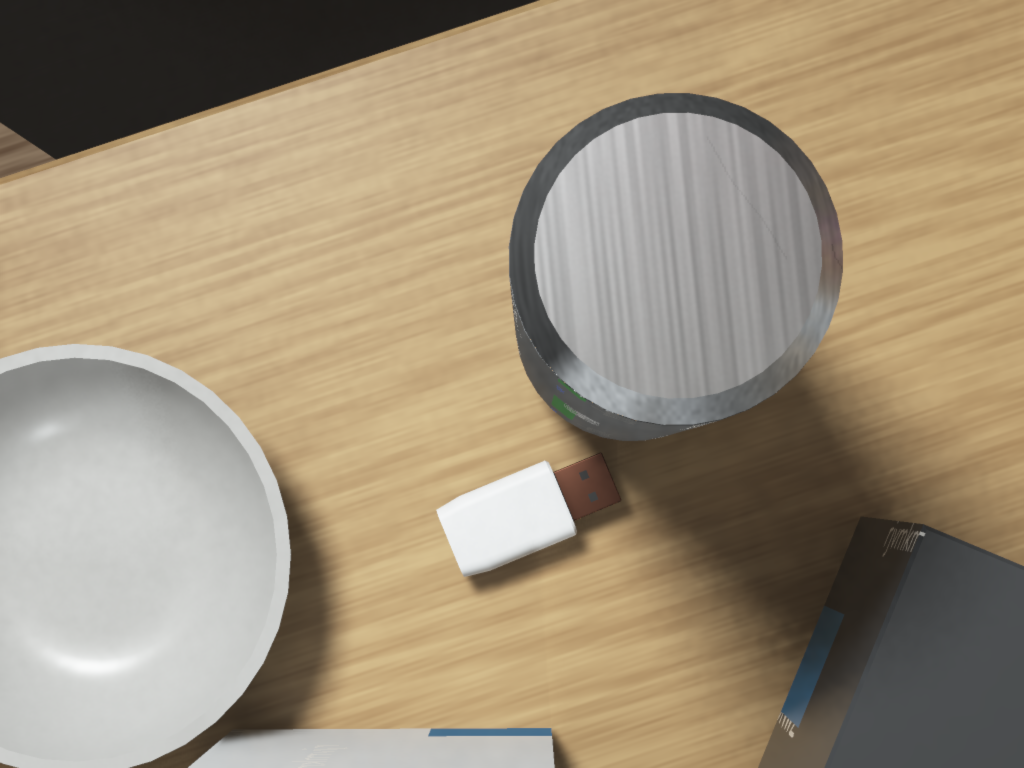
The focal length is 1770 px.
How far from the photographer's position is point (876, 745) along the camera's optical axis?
33.9cm

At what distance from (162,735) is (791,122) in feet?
0.65

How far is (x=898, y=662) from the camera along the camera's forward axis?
1.116ft

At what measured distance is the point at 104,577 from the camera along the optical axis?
15.96 inches

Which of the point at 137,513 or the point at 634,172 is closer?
the point at 634,172

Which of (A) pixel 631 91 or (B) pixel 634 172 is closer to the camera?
(B) pixel 634 172

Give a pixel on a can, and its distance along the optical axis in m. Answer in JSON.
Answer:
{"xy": [671, 266], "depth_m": 0.277}

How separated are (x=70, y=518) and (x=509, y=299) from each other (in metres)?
0.11

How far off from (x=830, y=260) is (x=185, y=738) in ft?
0.61

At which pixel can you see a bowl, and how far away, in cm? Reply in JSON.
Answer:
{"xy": [127, 558], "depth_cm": 40.6}

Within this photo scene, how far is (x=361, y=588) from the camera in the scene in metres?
0.41

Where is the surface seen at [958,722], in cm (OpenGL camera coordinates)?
(8.5, -6.5, -33.9)

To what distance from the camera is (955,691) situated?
340 millimetres

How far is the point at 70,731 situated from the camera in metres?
0.39

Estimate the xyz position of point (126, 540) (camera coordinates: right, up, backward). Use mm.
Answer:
(-88, -36, -406)

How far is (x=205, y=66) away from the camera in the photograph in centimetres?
114.6

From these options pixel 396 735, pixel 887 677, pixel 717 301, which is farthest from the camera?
pixel 396 735

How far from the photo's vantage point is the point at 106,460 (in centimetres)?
40.7

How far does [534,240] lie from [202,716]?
0.514 feet
